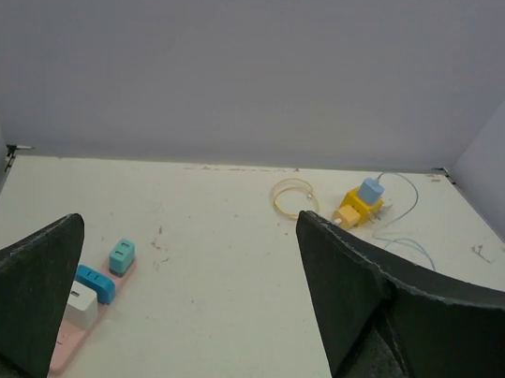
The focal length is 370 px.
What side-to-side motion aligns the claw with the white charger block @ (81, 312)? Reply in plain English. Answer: For the white charger block @ (81, 312): 6.5in left.
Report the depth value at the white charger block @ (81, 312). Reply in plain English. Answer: Roughly 18.9in from the viewpoint.
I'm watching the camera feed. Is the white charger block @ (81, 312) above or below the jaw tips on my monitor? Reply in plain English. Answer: In the picture, the white charger block @ (81, 312) is below the jaw tips.
